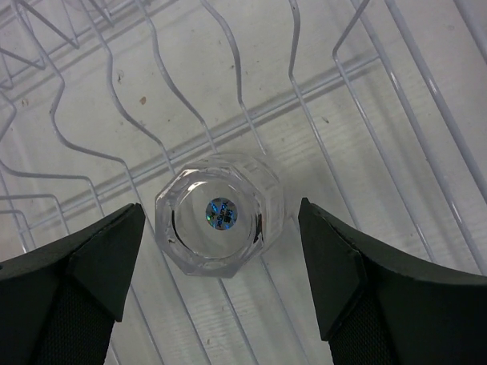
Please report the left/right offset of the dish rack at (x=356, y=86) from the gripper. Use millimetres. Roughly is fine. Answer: 85 to the right
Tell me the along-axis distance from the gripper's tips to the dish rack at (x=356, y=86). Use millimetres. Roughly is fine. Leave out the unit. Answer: 91
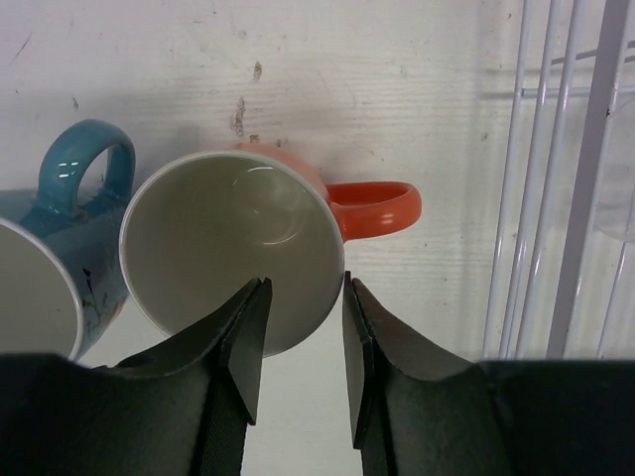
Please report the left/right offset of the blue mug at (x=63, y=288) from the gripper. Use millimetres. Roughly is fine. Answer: 90 to the left
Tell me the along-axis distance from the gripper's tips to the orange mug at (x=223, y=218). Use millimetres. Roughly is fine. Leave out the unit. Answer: 64
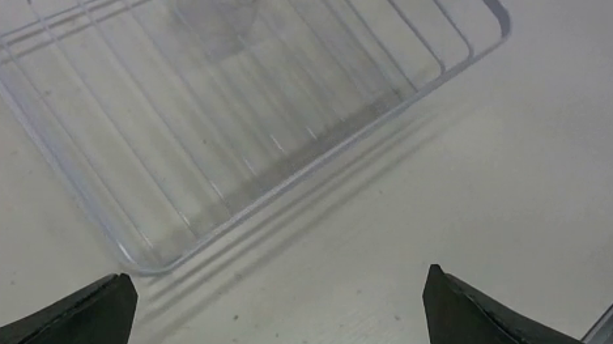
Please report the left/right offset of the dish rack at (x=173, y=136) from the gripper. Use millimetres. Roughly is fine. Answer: 86 to the left
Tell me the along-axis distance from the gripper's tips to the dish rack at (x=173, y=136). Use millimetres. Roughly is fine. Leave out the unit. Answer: 222
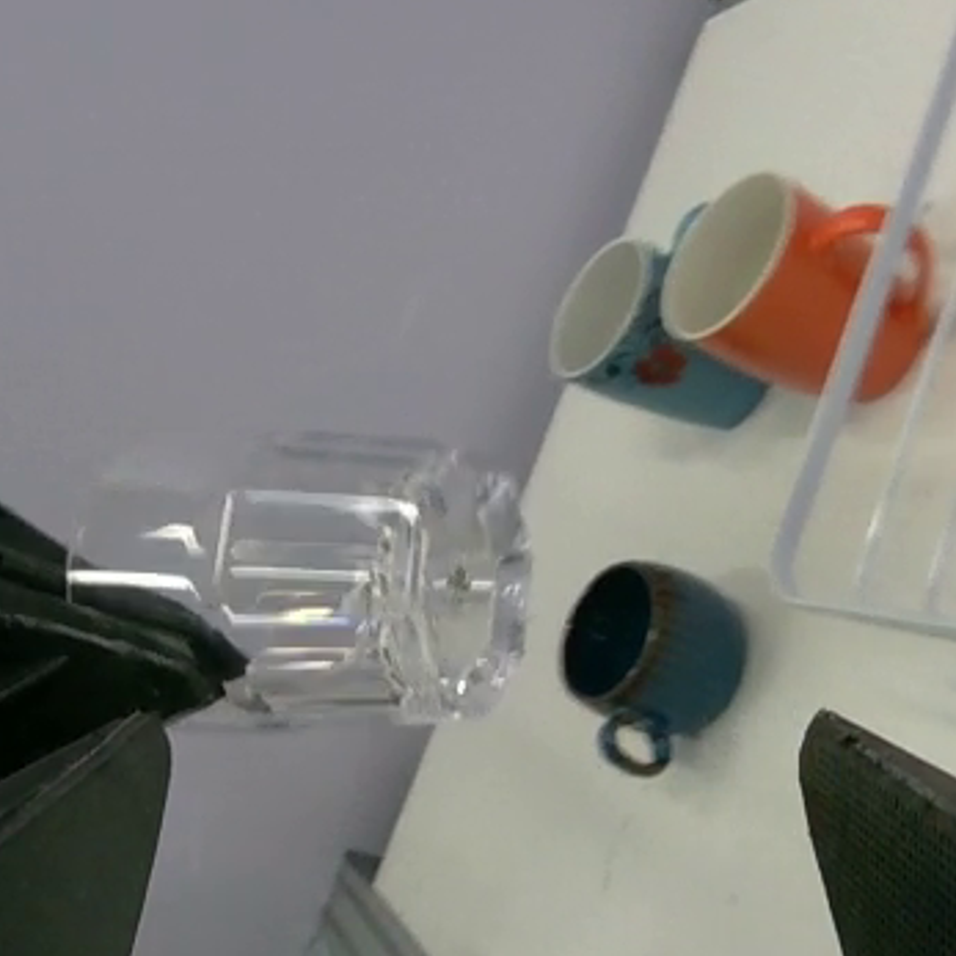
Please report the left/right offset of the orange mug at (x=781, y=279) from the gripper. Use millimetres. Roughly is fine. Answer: 123 to the right
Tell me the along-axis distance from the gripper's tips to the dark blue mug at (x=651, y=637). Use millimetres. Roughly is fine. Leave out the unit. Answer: 222
